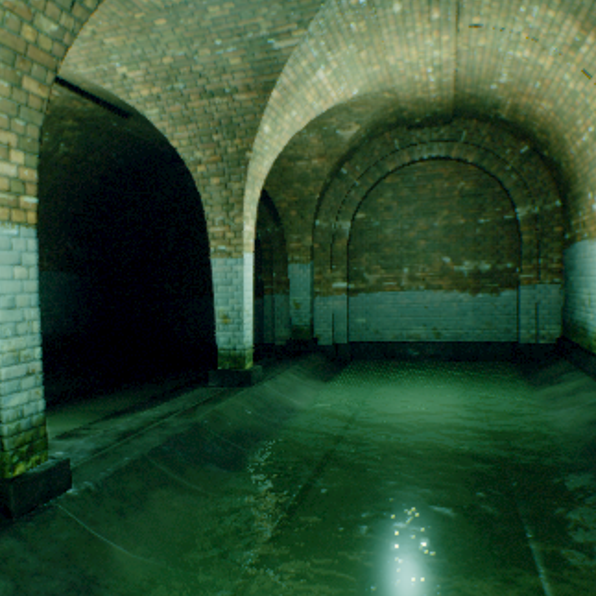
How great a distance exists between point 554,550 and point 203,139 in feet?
20.2

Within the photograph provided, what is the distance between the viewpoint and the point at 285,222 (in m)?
12.7

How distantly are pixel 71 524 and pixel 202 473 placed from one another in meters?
1.65

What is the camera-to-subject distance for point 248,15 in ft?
21.9

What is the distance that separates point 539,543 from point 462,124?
951 cm

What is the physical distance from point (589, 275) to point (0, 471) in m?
8.95

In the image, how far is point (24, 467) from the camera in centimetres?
362

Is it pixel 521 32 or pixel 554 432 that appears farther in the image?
pixel 521 32

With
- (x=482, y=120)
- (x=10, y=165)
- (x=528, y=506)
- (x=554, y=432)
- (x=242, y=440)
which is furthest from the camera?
(x=482, y=120)

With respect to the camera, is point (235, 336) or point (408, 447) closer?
point (408, 447)

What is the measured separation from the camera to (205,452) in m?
5.52

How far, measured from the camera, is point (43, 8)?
3.65 m

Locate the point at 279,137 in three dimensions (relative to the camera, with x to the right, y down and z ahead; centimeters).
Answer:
(-34, -220, 864)

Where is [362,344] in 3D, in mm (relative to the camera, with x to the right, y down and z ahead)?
(1267, 1045, 13091)

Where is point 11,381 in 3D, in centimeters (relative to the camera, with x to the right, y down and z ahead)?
(-187, 54, 355)

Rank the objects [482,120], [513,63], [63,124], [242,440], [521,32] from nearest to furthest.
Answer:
[242,440]
[521,32]
[513,63]
[63,124]
[482,120]

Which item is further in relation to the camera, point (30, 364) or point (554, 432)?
point (554, 432)

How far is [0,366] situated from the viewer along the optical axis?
3.46m

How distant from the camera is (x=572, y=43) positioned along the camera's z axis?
7242 mm

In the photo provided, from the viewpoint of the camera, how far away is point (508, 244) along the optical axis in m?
12.6

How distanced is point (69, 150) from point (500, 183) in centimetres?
812

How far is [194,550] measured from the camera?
3746mm

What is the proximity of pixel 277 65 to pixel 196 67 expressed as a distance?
0.97 m
